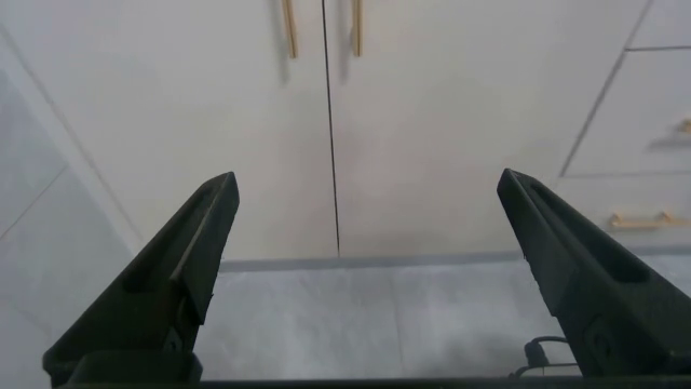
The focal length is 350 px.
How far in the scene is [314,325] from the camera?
0.806 metres

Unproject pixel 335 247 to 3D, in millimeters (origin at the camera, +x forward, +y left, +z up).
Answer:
(779, 24, -110)

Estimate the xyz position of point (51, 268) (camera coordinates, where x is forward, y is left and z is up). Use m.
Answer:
(0.522, 0.448, -0.106)

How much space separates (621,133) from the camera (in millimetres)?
595

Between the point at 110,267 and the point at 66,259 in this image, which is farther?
the point at 110,267

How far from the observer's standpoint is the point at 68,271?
21.85 inches

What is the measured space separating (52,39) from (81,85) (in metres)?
0.063

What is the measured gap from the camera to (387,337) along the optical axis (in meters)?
0.784

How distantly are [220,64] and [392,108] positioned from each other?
25.6 cm

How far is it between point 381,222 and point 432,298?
0.871 ft

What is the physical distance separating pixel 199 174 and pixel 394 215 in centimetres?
37.8

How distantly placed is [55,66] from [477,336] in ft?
2.940

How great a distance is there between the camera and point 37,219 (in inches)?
19.85

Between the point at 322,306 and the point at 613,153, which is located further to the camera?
the point at 322,306

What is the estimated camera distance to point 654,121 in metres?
0.583

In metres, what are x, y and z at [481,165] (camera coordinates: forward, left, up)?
(0.631, -0.244, 0.059)

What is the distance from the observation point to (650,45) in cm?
49.1

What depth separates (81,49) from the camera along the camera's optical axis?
451mm

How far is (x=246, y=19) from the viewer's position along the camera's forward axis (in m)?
0.440

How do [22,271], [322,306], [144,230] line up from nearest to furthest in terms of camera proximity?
[22,271] → [144,230] → [322,306]

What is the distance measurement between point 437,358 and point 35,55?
0.859 m

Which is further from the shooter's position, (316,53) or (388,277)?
(388,277)

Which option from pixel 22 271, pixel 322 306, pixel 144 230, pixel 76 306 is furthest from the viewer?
pixel 322 306
